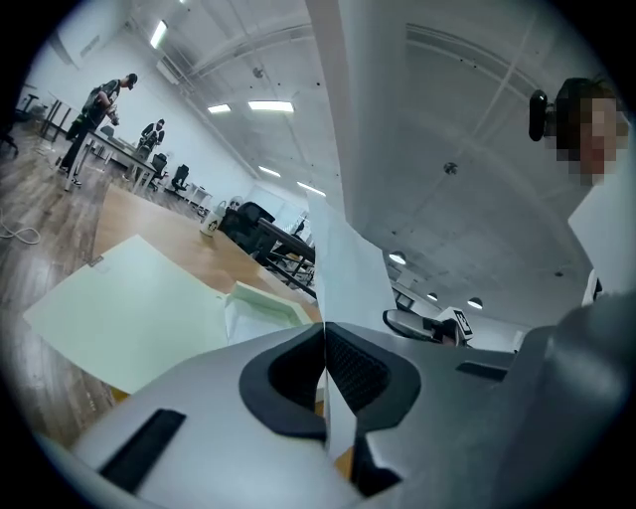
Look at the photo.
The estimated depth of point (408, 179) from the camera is 286.8 centimeters.
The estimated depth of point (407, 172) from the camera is 273.0 centimeters.
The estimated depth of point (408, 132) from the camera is 195.1 centimeters.
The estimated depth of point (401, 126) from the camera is 191.1 centimeters.
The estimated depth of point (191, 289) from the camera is 29.0 centimeters.
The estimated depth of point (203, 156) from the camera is 402.6 centimeters.
